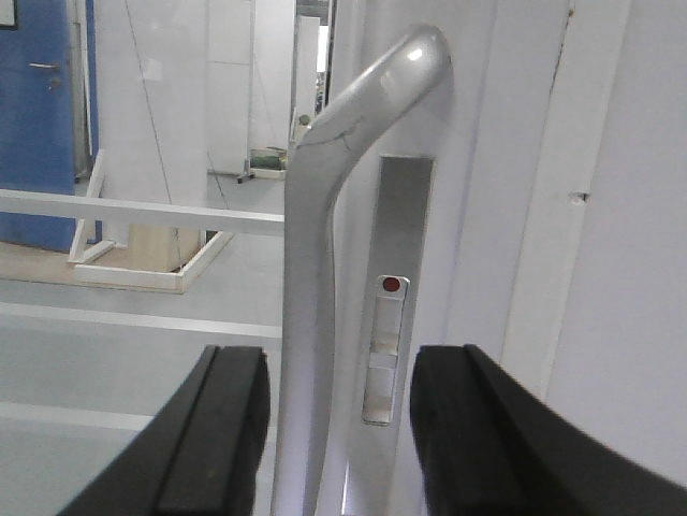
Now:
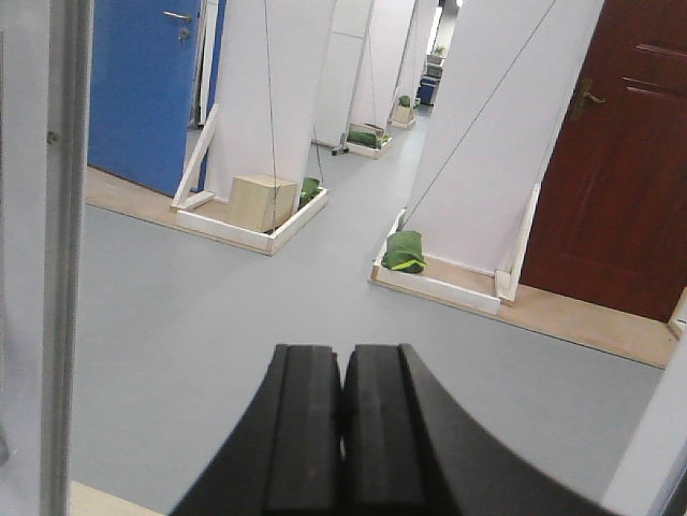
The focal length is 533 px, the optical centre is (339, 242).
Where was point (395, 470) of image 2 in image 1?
on the gripper
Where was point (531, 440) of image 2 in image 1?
hidden
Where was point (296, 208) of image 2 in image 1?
[204, 241]
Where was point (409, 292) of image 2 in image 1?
hidden
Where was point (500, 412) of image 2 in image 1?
hidden
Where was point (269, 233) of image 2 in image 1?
[177, 271]
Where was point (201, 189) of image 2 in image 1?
[99, 239]
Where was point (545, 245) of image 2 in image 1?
hidden
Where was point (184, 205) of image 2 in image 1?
[82, 259]
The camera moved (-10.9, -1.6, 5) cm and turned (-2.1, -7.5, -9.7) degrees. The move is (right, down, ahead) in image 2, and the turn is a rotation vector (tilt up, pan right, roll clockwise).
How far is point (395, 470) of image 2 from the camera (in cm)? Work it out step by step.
Same point in image 1: it moves with the camera, so can't triangulate
Depth: about 7.7 cm
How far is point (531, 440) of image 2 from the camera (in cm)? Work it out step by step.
Same point in image 1: hidden, so can't triangulate
Depth: about 177.2 cm
